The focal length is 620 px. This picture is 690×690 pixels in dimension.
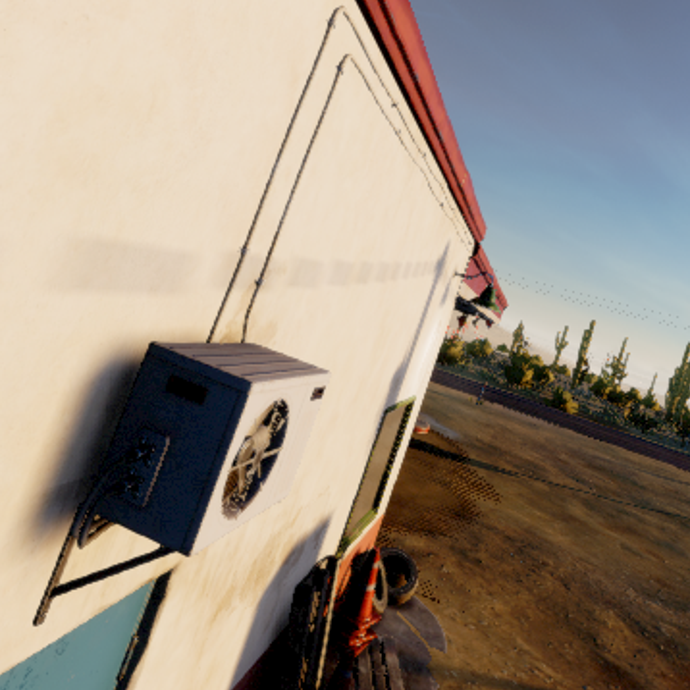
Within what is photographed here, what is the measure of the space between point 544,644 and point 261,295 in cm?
771

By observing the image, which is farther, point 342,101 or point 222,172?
point 342,101

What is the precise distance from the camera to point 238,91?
204 cm

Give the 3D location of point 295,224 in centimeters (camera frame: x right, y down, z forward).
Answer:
(-22, -57, 286)

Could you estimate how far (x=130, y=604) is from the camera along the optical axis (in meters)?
2.98

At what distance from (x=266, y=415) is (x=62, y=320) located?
0.81 m

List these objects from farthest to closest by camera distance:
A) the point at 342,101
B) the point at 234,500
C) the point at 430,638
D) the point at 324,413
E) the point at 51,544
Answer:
the point at 430,638
the point at 324,413
the point at 342,101
the point at 234,500
the point at 51,544

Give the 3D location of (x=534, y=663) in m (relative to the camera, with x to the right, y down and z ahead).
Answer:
(2.36, 3.78, 7.94)

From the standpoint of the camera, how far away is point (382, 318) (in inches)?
200

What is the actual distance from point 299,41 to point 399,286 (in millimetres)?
3121

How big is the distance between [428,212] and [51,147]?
4.12 m

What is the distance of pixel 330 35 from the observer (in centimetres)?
240

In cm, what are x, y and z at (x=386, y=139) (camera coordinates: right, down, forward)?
(25, -124, 356)

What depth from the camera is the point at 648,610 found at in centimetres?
1086

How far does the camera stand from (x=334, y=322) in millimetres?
3929

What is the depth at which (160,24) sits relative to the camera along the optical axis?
161cm

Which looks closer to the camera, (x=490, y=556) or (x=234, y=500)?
(x=234, y=500)

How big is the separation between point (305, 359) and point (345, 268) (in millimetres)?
584

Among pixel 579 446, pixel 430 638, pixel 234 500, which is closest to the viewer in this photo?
pixel 234 500

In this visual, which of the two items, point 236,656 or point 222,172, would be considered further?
point 236,656

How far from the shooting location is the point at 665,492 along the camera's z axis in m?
21.5

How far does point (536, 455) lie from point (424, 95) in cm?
1966

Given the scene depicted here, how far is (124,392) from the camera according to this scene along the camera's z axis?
7.11ft
